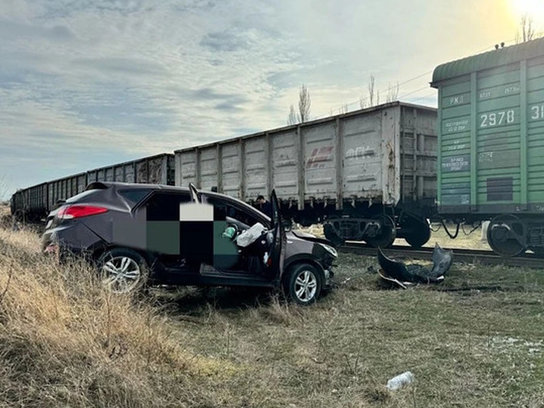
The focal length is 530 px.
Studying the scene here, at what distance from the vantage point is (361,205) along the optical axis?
40.0 ft

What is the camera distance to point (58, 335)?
11.2ft

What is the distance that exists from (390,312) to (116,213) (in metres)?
3.25

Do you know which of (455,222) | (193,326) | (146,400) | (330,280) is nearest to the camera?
(146,400)

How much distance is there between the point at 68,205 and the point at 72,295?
6.68 feet

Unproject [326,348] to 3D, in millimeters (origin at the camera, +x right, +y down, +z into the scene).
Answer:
(460, 1224, 4467)

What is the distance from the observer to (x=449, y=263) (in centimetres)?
832

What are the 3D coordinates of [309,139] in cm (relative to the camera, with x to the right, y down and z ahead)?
(94, -160, 1304)

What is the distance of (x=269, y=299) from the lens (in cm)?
647

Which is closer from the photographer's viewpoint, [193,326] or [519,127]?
[193,326]

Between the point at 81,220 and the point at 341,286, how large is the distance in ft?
12.1

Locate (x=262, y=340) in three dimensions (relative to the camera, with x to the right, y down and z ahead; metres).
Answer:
(-0.09, 1.24, 4.84)

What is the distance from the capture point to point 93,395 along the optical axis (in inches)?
119

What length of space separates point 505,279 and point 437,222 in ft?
13.9

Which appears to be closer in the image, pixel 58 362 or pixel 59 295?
pixel 58 362

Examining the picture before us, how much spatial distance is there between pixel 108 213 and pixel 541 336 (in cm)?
458

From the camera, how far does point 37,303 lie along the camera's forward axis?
374 cm

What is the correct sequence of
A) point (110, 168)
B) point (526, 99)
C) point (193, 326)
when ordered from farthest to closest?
point (110, 168) → point (526, 99) → point (193, 326)

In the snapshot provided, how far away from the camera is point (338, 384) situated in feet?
11.6

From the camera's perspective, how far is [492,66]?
366 inches

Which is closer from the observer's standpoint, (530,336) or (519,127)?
(530,336)

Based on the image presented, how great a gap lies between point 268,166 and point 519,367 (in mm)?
11031

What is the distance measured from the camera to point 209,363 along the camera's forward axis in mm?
3895
